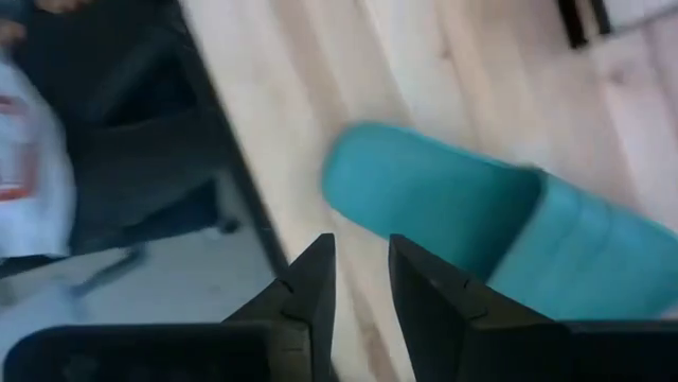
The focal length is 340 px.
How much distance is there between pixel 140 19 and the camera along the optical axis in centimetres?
28.7

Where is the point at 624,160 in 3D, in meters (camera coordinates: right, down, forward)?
(0.214, -0.020, 0.255)

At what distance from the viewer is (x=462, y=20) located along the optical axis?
0.840 ft

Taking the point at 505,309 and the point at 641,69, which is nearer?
the point at 505,309

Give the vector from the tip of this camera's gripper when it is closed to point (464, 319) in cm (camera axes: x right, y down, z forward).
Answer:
(1.1, 0.4, -5.1)

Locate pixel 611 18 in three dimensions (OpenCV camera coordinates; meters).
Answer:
(0.163, -0.101, 0.204)

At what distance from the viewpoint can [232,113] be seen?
303mm

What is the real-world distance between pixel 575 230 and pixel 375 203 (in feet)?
0.436

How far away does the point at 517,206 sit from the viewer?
9.90 inches

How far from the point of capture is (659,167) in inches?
9.91

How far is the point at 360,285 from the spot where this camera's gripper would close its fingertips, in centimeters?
22.5

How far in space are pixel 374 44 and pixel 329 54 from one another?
0.036 m

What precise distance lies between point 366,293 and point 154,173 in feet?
0.731

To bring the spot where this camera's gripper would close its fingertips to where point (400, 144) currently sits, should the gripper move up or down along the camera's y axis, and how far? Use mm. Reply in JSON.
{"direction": "up", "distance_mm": 51}

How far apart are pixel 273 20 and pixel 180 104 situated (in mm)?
109

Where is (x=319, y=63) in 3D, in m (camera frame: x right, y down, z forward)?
(-0.014, -0.102, 0.281)

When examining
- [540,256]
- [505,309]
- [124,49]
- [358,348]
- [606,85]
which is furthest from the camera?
[358,348]

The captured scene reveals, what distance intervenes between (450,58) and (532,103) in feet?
0.228

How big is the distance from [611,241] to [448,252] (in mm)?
104

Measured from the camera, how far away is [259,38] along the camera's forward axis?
0.285m

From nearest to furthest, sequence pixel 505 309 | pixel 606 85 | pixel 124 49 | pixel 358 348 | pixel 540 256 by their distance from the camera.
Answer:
pixel 505 309 → pixel 540 256 → pixel 606 85 → pixel 124 49 → pixel 358 348

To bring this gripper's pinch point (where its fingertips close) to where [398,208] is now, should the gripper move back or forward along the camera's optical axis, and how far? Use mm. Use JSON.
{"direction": "forward", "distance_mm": 161}

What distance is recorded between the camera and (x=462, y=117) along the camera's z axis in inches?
10.67

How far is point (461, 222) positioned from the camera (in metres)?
0.266

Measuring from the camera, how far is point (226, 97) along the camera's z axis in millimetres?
301

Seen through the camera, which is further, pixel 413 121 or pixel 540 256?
pixel 413 121
